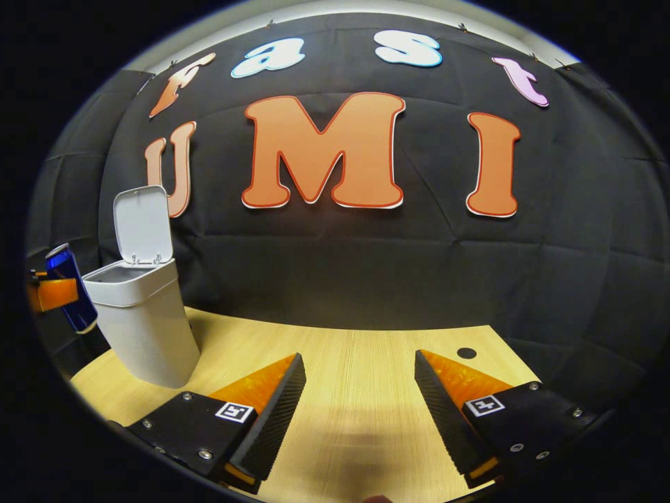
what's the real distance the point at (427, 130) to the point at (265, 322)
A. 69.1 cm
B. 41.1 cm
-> A. 69.1 cm
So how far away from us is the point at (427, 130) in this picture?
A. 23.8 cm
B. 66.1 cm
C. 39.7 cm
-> C. 39.7 cm
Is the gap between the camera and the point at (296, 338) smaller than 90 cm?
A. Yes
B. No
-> A. Yes
